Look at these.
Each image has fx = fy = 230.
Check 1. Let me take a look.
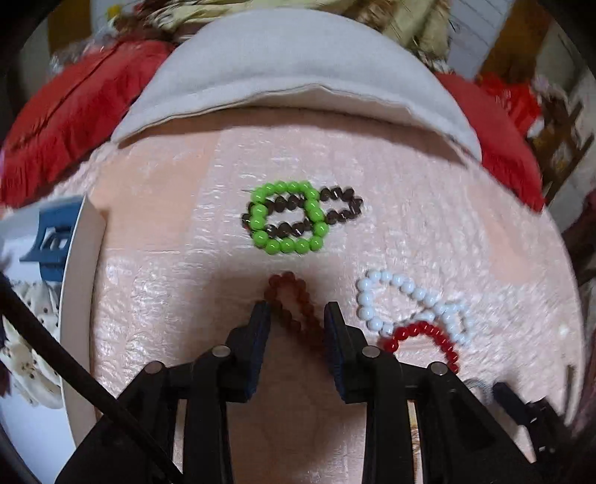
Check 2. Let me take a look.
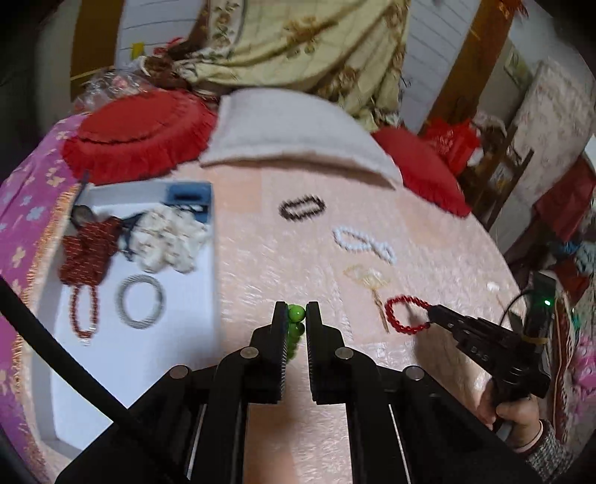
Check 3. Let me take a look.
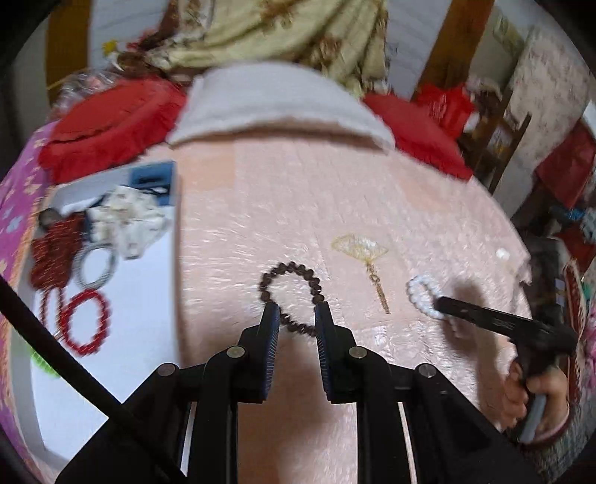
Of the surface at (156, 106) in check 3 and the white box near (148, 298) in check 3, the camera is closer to the white box near (148, 298) in check 3.
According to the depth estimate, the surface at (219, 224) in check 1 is 14.5 centimetres from the camera.
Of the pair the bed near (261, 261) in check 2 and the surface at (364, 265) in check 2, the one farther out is the surface at (364, 265) in check 2.
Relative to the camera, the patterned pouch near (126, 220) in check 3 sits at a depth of 17.9 centimetres.
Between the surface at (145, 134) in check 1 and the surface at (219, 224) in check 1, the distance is 14.2 centimetres.
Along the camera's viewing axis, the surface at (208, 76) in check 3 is 38.3 centimetres out.
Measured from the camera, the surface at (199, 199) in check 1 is 15.0 centimetres away.
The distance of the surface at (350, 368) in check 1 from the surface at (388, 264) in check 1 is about 9.9 centimetres.
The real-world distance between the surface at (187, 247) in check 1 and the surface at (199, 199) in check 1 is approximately 3.9 centimetres.
